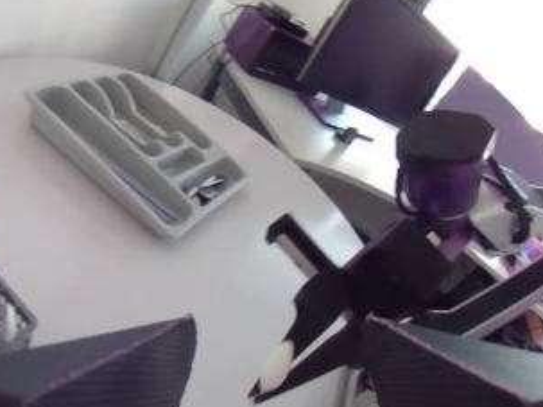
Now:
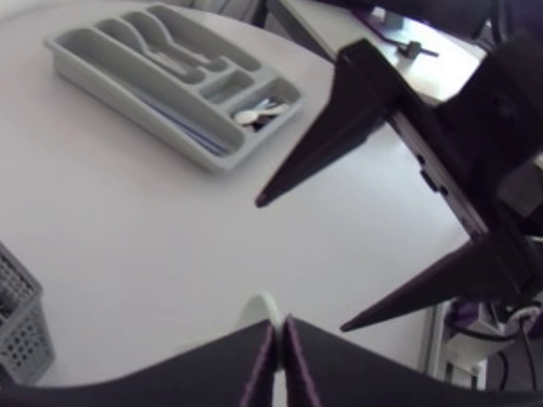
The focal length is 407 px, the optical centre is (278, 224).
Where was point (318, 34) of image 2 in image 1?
[263, 114]
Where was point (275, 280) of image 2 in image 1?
[212, 337]
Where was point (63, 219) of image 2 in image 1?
[34, 264]
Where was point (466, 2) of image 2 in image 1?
[404, 93]
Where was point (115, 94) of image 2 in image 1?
[85, 156]
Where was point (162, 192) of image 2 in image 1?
[119, 252]
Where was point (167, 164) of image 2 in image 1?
[124, 226]
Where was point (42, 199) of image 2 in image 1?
[15, 243]
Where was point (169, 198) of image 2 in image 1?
[125, 257]
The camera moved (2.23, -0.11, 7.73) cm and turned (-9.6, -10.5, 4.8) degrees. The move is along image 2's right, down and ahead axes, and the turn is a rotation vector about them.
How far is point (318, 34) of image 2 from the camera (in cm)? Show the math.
Match in image 1: (263, 114)
Lens distortion: too large to triangulate
Depth ≈ 104.0 cm
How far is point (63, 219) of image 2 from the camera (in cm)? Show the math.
Match in image 1: (34, 264)
Lens distortion: too large to triangulate
Depth ≈ 39.2 cm
